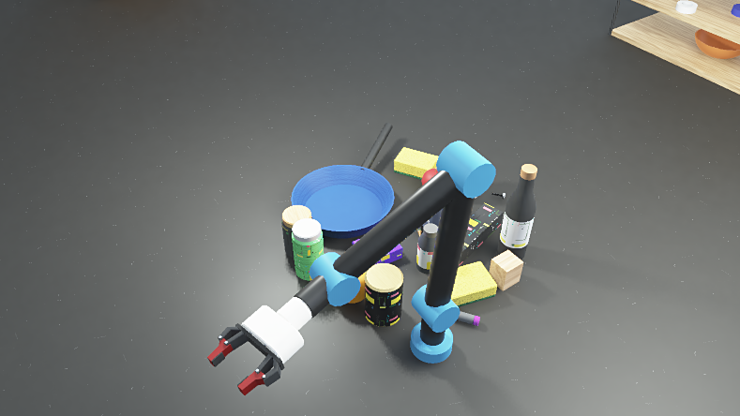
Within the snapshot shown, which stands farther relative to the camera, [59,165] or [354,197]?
[59,165]

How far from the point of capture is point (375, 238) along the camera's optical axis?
94.7 centimetres

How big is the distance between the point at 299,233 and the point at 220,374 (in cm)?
30.2

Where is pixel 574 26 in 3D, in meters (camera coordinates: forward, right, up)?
(2.214, 0.727, 0.646)

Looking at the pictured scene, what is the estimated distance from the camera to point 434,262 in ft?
3.337

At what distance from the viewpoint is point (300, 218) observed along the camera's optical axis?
1290mm

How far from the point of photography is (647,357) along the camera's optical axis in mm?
1165

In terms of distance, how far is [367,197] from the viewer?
150.0 cm

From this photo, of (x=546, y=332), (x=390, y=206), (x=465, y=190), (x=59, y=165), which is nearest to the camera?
(x=465, y=190)

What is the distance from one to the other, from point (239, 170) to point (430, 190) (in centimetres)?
79.5

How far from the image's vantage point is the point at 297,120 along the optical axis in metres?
1.759

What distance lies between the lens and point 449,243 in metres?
0.976

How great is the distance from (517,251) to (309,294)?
55.3cm

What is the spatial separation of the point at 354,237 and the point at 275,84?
28.58 inches

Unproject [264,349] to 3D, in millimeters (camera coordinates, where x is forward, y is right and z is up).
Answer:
(907, -156, -209)

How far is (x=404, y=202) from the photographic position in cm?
93.7

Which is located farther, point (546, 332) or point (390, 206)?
point (390, 206)

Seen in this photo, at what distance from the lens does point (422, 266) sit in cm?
130.8

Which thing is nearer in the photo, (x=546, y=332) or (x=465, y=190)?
(x=465, y=190)

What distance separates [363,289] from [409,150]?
0.495 m

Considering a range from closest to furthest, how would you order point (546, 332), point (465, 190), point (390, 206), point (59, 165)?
point (465, 190) < point (546, 332) < point (390, 206) < point (59, 165)

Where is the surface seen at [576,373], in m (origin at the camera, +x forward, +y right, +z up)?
(1.138, 0.375, -0.301)

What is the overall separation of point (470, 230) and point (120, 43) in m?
1.458
